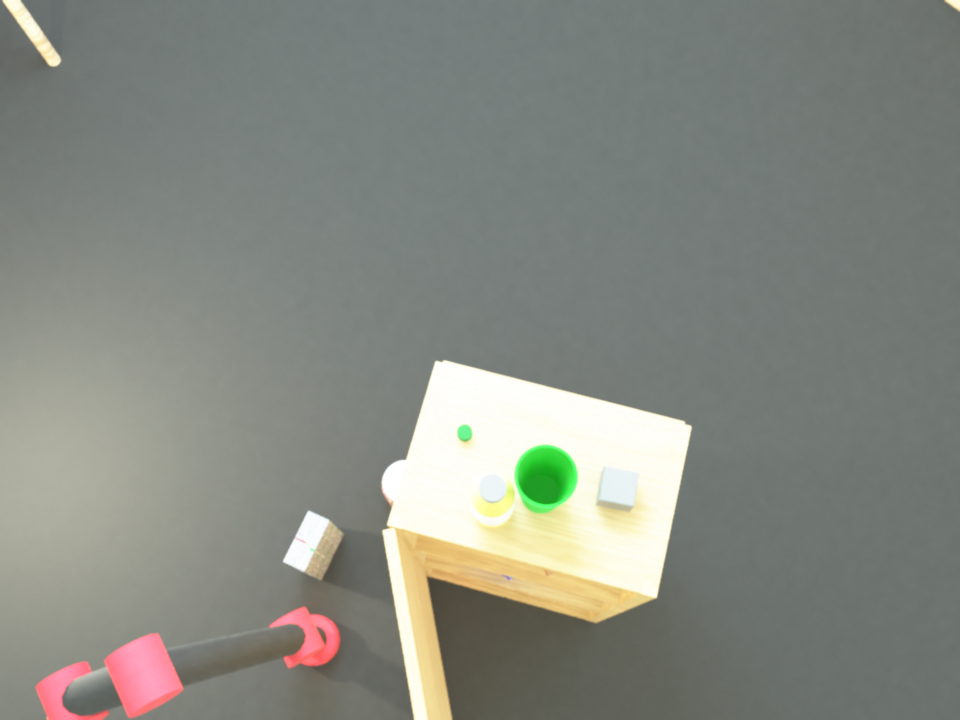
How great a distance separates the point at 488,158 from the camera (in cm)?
197.3

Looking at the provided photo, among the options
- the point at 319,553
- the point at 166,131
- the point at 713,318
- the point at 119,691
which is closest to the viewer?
the point at 119,691

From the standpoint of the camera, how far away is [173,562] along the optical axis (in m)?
1.716

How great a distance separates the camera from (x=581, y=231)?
191.8 centimetres

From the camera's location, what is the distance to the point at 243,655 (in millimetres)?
1274

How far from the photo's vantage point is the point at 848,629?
65.80 inches

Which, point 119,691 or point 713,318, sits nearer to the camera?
point 119,691

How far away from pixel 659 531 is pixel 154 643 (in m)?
0.602

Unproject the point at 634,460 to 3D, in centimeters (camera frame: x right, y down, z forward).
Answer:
(18.7, 12.1, 113.5)

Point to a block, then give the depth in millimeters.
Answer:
(617, 489), 1083 millimeters

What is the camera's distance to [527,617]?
1.681 m

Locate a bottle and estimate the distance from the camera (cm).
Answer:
(492, 498), 99.9 cm

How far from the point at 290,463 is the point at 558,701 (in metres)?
0.650

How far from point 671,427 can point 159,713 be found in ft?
3.517

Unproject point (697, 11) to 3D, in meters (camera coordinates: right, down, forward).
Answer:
(0.483, -0.773, 2.085)

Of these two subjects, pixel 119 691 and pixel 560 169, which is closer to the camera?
pixel 119 691

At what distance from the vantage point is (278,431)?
5.877ft

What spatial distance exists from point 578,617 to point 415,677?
672 mm

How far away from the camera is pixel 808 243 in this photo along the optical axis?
75.07 inches
